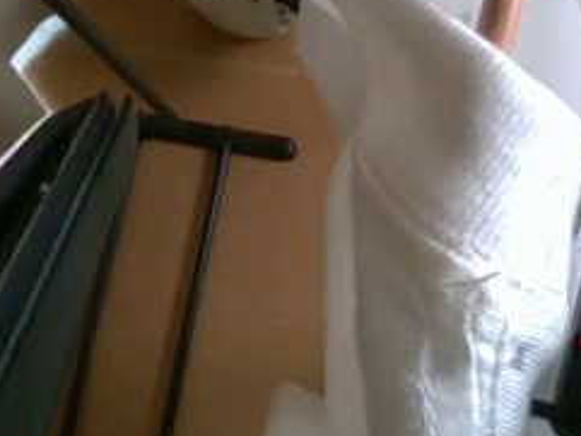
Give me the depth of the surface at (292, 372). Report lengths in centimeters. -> 136.7 centimeters.
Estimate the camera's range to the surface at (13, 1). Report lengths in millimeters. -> 1261 millimeters.
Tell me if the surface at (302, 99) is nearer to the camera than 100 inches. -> Yes.
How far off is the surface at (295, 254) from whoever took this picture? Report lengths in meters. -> 1.389 meters.
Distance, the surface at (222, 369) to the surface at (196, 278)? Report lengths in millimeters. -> 161 millimeters.
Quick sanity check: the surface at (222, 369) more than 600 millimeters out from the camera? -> Yes.
